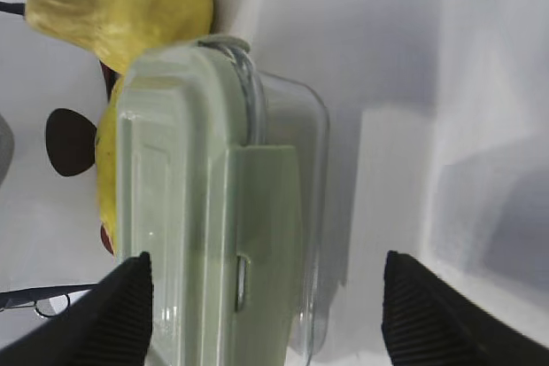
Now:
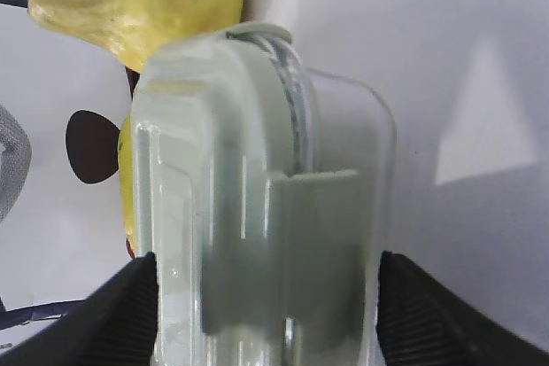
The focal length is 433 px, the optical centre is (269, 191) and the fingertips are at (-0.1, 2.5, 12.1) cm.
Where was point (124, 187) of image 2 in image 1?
[100, 178]
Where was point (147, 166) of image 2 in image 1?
[129, 148]
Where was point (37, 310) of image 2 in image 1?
[12, 296]
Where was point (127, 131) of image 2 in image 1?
[105, 125]
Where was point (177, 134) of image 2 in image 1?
[157, 120]
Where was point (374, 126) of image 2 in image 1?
[312, 118]
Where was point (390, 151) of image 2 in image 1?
[325, 138]
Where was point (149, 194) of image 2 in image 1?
[130, 170]
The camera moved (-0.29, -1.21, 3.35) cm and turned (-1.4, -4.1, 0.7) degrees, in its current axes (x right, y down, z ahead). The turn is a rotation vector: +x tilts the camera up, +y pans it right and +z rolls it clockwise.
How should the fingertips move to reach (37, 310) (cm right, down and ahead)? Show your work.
In image 1: (12, 296)
Lens distortion: small
Corrected for the turn = (12, 296) rotated by (1.4, 4.1, -0.7) degrees = (55, 284)
Disparity in y = 284 − 310 = -26 px
Pixels from centre = 284 − 191 = 93 px
Depth = (focal length × move down − pixels from centre × move ahead) / disparity = (433 × (-1.21) − 93 × 3.35) / (-26) = (-523.93 − 311.55) / (-26) = -835.48 / (-26) = 32.1 cm
Right of the camera ≈ -16.9 cm
Down from the camera ≈ 8.8 cm
From the fingertips = (right, down, depth) − fingertips = (-16.9, 8.8, 32.1) − (-0.1, 2.5, 12.1) = (-16.8, 6.3, 20.0) cm
Would closing now pinch that exact spot? no
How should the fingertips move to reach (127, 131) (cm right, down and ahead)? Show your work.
In image 1: (105, 125)
Lens distortion: small, but the shift is too small to rely on once the turn is undone
Depth by eye ≈ 28.6 cm
Right of the camera = (x − centre x) × depth / focal length = (127 − 269) × 28.6 / 433 = -9.4 cm
Down from the camera = (y − centre y) × depth / focal length = (131 − 191) × 28.6 / 433 = -4.0 cm
From the fingertips = (right, down, depth) − fingertips = (-9.4, -4.0, 28.6) − (-0.1, 2.5, 12.1) = (-9.3, -6.5, 16.5) cm
Would closing now pinch that exact spot? no
